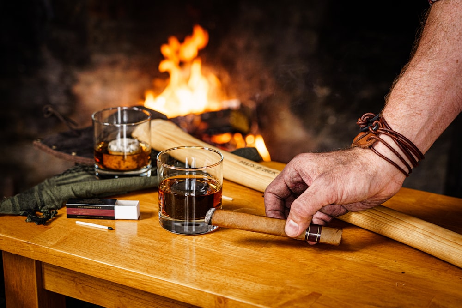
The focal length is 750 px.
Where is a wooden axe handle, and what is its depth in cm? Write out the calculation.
Pixel: (230, 160)
Opposite edges: (150, 125), (270, 182)
Span in the image = √((270 - 150)² + (182 - 125)²) = 133 px
True span ≈ 16.9 cm
Distance from the camera = focal length × true span / span in the image = 750 × 16.9 / 133 = 95.3 cm
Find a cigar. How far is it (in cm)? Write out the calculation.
Pixel: (270, 226)
Opposite edges: (206, 215), (341, 238)
Span in the image = √((341 - 206)² + (238 - 215)²) = 137 px
True span ≈ 14.3 cm
Distance from the camera = focal length × true span / span in the image = 750 × 14.3 / 137 = 78.3 cm
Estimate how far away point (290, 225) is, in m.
0.774
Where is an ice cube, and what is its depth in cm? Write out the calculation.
Pixel: (124, 146)
Opposite edges: (107, 147), (139, 145)
Span in the image = √((139 - 107)² + (147 - 145)²) = 32 px
True span ≈ 4.0 cm
Distance from the camera = focal length × true span / span in the image = 750 × 4.0 / 32 = 93.8 cm
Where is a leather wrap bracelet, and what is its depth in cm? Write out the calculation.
Pixel: (382, 127)
Opposite edges: (357, 121), (417, 163)
Span in the image = √((417 - 357)² + (163 - 121)²) = 73 px
True span ≈ 7.9 cm
Distance from the camera = focal length × true span / span in the image = 750 × 7.9 / 73 = 81.2 cm
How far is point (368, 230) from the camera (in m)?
0.839
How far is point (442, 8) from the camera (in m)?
0.815
